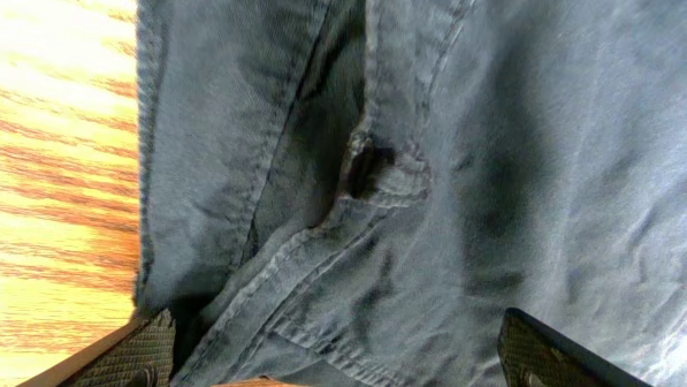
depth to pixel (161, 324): 9cm
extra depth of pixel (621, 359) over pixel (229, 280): 8cm
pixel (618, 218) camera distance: 15cm
